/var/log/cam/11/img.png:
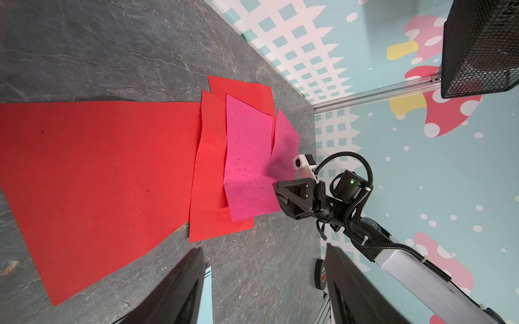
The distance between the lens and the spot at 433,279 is 33.4 centimeters.
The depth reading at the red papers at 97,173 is 17.0 centimeters.
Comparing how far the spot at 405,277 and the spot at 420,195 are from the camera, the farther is the spot at 420,195.
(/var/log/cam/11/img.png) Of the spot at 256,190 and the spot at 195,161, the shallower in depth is the spot at 195,161.
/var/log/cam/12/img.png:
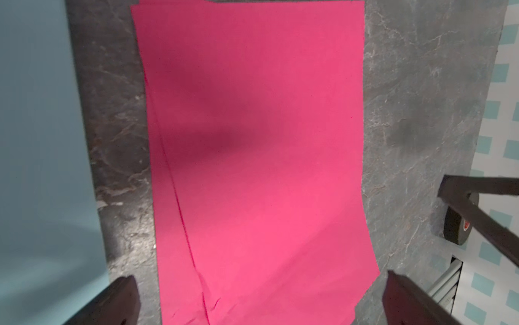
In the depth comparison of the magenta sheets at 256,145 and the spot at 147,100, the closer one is the spot at 147,100.
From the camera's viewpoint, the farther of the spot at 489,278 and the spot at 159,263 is the spot at 489,278.
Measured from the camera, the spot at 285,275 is 17.6 centimeters away.
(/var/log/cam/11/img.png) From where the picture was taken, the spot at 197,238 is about 25.3 centimeters away.
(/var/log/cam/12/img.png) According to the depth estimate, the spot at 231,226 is 14.2 centimeters from the camera.
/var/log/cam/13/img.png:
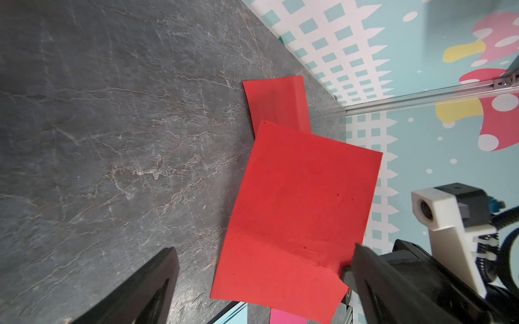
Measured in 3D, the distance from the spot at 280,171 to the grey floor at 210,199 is 8.8 centimeters.
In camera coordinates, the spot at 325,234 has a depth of 20.3 centimeters.
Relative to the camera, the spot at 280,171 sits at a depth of 21.8 centimeters.
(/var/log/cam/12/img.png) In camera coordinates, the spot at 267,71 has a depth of 13.4 centimeters.
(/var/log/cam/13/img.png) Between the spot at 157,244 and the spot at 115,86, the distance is 13.4 centimeters.
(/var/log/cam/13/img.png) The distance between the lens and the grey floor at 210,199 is 21.5 centimeters.
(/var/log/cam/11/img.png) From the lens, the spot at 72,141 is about 15.8 centimeters away.
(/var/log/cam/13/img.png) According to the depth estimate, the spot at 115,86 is 14.6 centimeters from the camera.
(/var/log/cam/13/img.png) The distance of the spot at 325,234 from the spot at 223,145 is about 15.6 centimeters.
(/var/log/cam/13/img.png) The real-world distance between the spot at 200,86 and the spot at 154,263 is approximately 17.6 centimeters.
